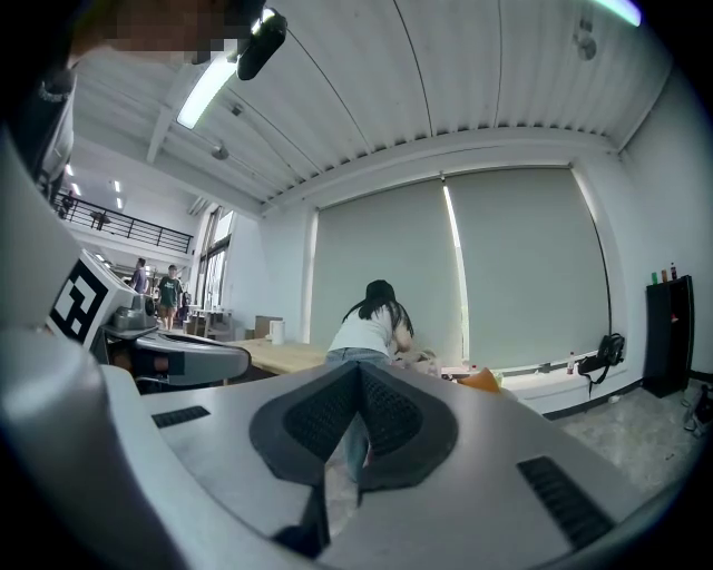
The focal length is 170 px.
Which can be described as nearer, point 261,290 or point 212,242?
point 261,290

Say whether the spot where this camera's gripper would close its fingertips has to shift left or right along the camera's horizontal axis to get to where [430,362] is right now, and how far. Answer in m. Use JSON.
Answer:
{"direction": "right", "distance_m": 0.650}

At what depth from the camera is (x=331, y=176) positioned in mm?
1975

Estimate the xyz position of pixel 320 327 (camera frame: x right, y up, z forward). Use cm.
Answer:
(-47.5, -59.5, 201.3)

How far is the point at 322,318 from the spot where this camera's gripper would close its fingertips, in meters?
2.006

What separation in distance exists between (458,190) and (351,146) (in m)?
1.296

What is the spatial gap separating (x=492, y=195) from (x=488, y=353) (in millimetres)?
1549

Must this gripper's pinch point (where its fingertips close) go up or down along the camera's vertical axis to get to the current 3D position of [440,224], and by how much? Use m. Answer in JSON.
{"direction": "up", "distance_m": 0.622}

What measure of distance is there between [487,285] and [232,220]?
5.772 metres

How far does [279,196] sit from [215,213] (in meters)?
5.478

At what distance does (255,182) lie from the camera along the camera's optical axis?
2.082 metres

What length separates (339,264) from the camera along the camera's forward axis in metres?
2.037

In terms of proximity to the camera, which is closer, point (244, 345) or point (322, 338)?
point (244, 345)

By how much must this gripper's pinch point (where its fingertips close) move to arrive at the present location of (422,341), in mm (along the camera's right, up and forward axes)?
(623, -543, 1418)

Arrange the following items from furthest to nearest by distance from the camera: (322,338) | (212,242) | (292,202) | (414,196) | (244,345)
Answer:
(212,242)
(292,202)
(322,338)
(414,196)
(244,345)

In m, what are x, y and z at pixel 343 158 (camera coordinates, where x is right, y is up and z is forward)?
(-0.189, 1.505, 1.840)

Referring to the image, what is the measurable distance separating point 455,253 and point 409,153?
1.186 m

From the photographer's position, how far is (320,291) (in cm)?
209.3

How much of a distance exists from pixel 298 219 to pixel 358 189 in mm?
940

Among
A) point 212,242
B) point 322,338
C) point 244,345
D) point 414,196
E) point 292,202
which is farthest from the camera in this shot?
point 212,242

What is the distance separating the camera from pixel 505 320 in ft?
3.919

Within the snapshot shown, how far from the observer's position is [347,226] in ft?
6.818

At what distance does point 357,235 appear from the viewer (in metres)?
1.996

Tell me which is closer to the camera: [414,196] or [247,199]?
[414,196]

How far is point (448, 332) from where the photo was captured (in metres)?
1.440

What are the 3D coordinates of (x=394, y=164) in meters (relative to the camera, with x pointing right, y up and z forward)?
(0.412, 1.325, 1.702)

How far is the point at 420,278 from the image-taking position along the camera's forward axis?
161.9cm
